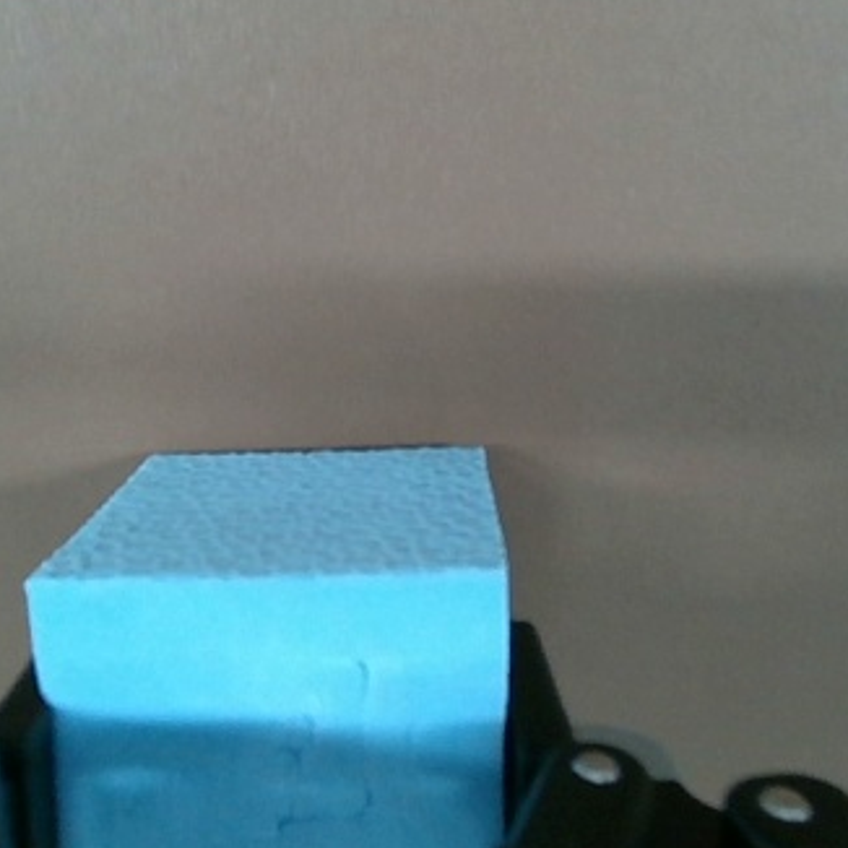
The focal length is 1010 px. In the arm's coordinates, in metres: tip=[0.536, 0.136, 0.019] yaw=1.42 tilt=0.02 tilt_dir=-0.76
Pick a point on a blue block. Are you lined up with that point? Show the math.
Blue block: pixel (266, 636)
Spot straight below the gripper: (304, 669)
Gap right in the image ≈ -0.003 m
Gap up in the image ≈ 0.024 m
Image right, in the arm's axes = (cos(yaw), sin(yaw)) = (cos(1.42), sin(1.42)) = (0.150, 0.989)
Image up, in the arm's axes = (-sin(yaw), cos(yaw)) = (-0.989, 0.150)
Move = gap right * image right + gap up * image up = -0.003 * (0.150, 0.989) + 0.024 * (-0.989, 0.150) = (-0.024, 0.001) m
Goal = tip + move = (0.536, 0.136) + (-0.024, 0.001) = (0.512, 0.137) m
Length of the move = sqrt((-0.024)^2 + 0.001^2) = 0.024 m
Lined up (within 0.02 m)? 0.024 >= 0.02, so no
